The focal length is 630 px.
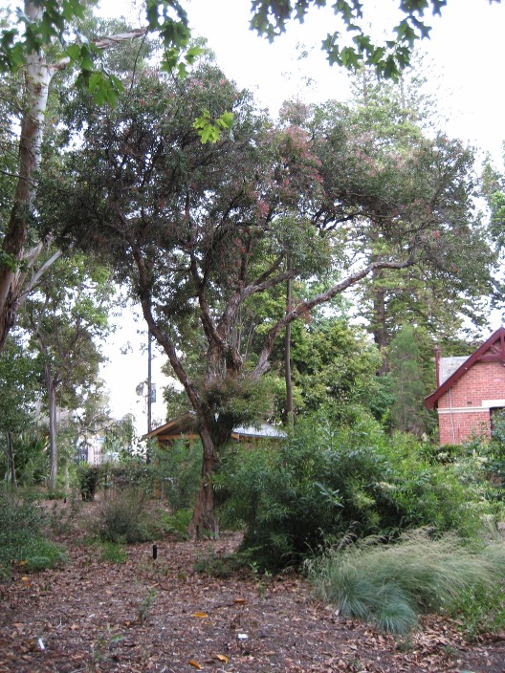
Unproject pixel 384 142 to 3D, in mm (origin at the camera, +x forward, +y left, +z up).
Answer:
(25516, -5337, 7860)

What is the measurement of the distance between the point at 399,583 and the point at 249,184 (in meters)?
7.75

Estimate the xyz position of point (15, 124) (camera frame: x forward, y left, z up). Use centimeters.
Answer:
(1223, 460, 412)

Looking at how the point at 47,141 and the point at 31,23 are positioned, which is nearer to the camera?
the point at 31,23

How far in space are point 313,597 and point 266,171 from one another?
8145mm

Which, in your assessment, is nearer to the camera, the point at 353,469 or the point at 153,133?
the point at 353,469

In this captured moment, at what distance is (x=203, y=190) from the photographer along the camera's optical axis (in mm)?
11789

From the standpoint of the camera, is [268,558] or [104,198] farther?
[104,198]

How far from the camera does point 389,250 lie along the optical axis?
17625 millimetres

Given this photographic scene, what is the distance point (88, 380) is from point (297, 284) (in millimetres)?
13251

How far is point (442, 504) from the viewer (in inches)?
305

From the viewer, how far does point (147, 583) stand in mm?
7812

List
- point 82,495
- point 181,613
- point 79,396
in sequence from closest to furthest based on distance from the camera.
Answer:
point 181,613 < point 82,495 < point 79,396

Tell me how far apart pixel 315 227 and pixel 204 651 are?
9493 mm

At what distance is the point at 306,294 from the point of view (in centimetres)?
2934

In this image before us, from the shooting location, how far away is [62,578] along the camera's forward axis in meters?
8.46

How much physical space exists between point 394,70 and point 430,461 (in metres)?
6.08

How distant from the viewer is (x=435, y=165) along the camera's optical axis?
14.0 metres

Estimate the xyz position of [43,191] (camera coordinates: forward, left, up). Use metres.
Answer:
(10.97, 3.65, 2.53)

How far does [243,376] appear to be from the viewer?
12.4 m

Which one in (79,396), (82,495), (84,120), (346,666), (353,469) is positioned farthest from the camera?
(79,396)

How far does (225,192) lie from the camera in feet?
38.1

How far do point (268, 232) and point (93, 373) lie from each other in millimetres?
18892
